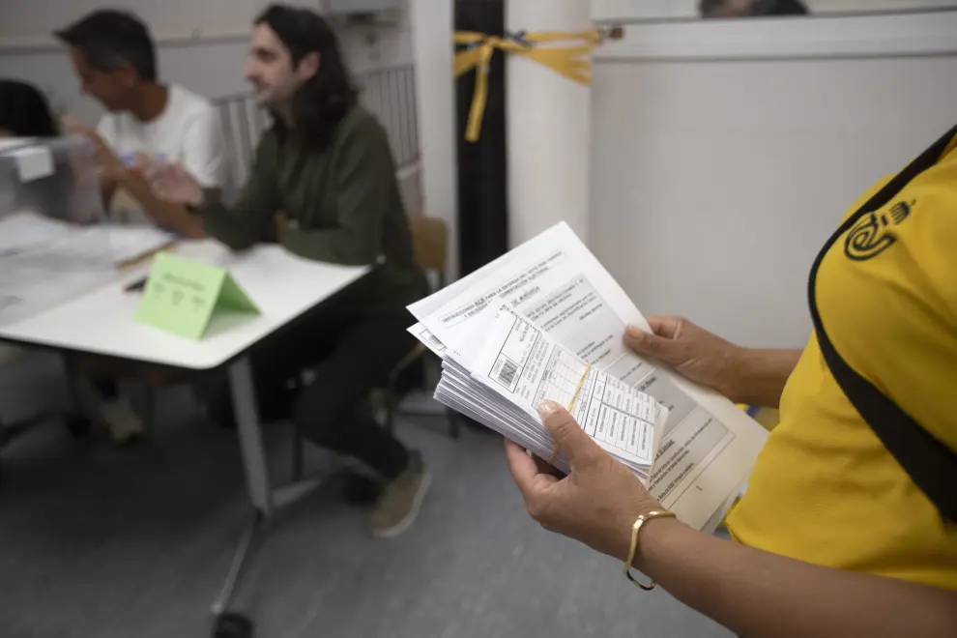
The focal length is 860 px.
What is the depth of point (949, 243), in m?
1.01
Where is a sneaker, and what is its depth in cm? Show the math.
Position in the image: (401, 500)
Opposite edges: (380, 537), (423, 461)
Size in the image = √((423 - 380)² + (537 - 461)²) = 87 px
Physical size ≈ 24.0 cm
Distance from the camera = focal length · physical size / size in the image = 860 · 24.0 / 87 = 237.2 cm
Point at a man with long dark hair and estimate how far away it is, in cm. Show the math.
Position in the image: (327, 226)
Opposite edges: (276, 6), (389, 536)
Size in the image = √((389 - 276)² + (536 - 6)²) = 542 px
Physical size ≈ 140.6 cm
Distance from the camera = focal length · physical size / size in the image = 860 · 140.6 / 542 = 223.1 cm
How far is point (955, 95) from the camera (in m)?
2.13
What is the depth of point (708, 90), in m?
2.38
